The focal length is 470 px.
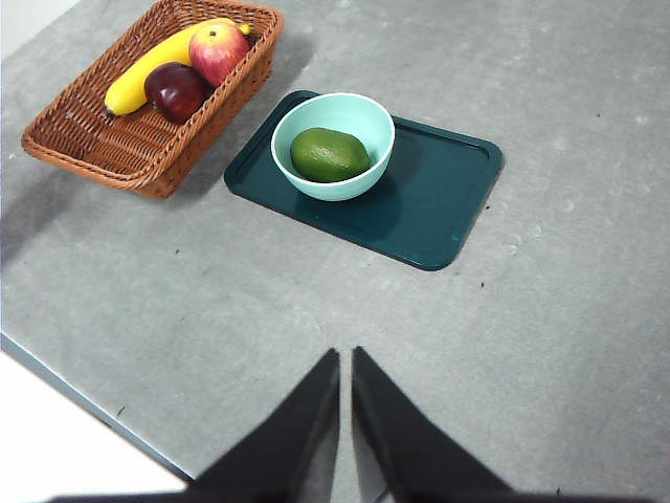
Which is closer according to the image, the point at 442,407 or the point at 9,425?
the point at 442,407

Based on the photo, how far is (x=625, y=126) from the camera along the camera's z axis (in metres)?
0.482

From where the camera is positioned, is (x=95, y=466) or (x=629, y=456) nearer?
(x=629, y=456)

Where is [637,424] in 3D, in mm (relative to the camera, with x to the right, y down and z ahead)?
(212, 126, 342)

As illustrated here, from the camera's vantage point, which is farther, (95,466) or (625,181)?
(625,181)

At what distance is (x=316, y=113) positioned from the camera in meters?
0.485

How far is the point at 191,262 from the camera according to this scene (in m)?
0.469

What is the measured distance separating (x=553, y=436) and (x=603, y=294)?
5.01 inches

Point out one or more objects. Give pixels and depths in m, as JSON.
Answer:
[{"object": "olive-green avocado", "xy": [330, 154], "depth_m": 0.453}, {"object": "dark tray", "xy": [439, 199], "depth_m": 0.463}, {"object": "teal bowl", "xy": [332, 110], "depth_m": 0.486}]

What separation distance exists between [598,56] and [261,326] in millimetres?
478

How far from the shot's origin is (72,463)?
0.383 m

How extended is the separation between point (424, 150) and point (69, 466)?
0.432 metres

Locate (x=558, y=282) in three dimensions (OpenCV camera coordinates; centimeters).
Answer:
(18.4, 2.7, 40.6)

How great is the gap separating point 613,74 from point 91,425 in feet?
2.046

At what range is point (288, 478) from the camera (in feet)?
0.226

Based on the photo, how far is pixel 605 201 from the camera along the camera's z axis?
440mm

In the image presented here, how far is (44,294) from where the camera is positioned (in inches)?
18.58

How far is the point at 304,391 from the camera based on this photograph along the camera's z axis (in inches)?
3.81
